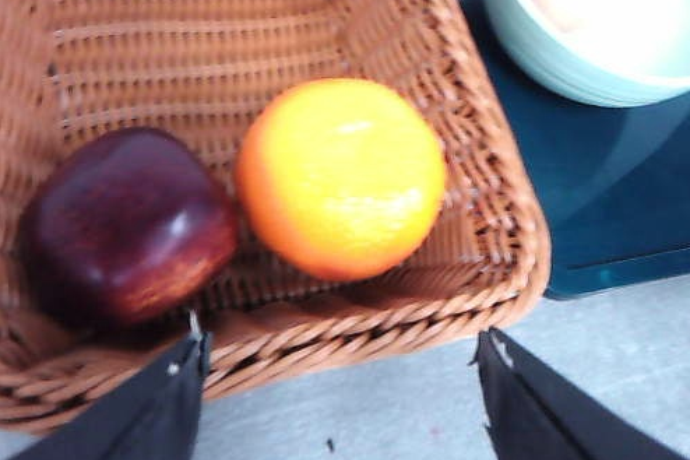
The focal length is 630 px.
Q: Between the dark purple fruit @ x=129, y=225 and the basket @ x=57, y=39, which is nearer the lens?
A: The dark purple fruit.
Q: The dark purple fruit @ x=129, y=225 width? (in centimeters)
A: ~6.5 centimeters.
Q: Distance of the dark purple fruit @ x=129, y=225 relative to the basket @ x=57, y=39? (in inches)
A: ~5.0 inches.
